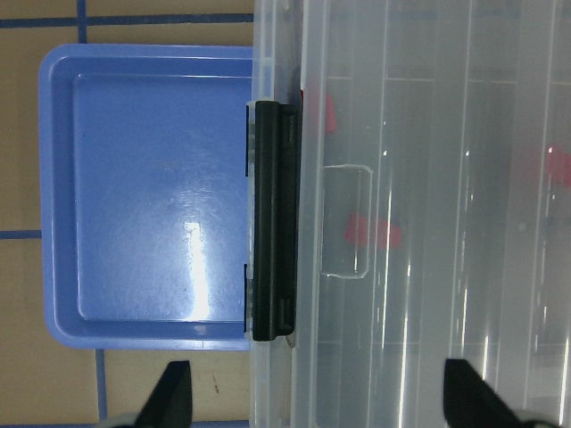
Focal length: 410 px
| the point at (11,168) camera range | 48 cm |
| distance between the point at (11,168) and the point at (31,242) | 9 cm |
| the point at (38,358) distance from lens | 49 cm |
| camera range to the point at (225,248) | 48 cm |
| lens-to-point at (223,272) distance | 49 cm |
